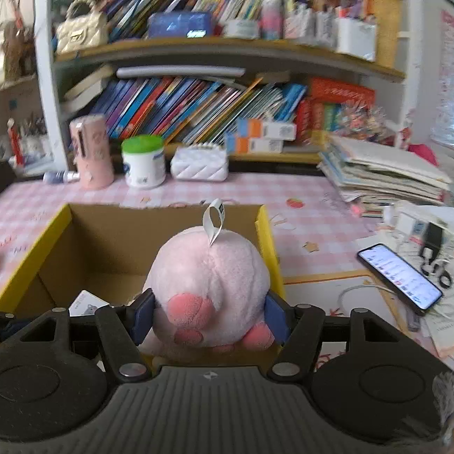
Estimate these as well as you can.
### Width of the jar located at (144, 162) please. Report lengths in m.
It's about 0.092 metres across.

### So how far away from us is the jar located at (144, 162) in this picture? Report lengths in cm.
Roughly 52.8 centimetres from the viewpoint.

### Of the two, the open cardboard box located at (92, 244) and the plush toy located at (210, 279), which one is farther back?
The open cardboard box is the more distant one.

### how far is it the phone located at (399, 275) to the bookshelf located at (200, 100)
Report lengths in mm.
roughly 591 millimetres

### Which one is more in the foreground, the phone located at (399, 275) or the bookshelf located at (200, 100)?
The phone is closest.

